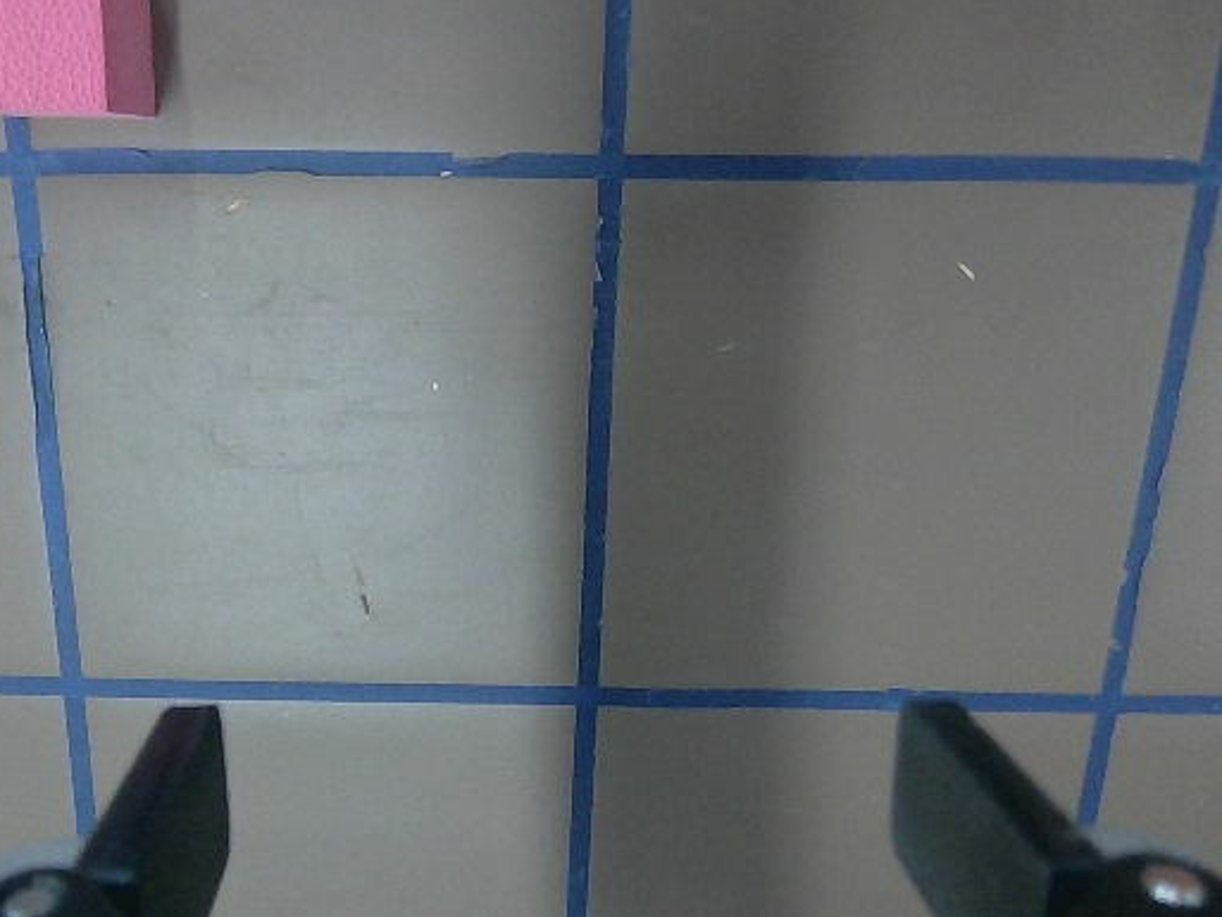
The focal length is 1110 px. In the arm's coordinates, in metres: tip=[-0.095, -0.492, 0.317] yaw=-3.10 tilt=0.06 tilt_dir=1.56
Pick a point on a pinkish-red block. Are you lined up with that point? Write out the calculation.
Pinkish-red block: pixel (39, 10)
Spot straight below the gripper: (525, 336)
Gap right in the image ≈ -0.166 m
Gap up in the image ≈ 0.127 m
Image right, in the arm's axes = (cos(yaw), sin(yaw)) = (cos(-3.10), sin(-3.10)) = (-0.999, -0.042)
Image up, in the arm's axes = (-sin(yaw), cos(yaw)) = (0.042, -0.999)
Move = gap right × image right + gap up × image up = -0.166 × (-0.999, -0.042) + 0.127 × (0.042, -0.999) = (0.171, -0.120) m
New position = tip + move = (-0.095, -0.492) + (0.171, -0.120) = (0.076, -0.612) m
Distance to move = √(0.171² + (-0.120)²) = 0.209 m
Lined up (within 0.02 m)? 0.209 ≥ 0.02, so no
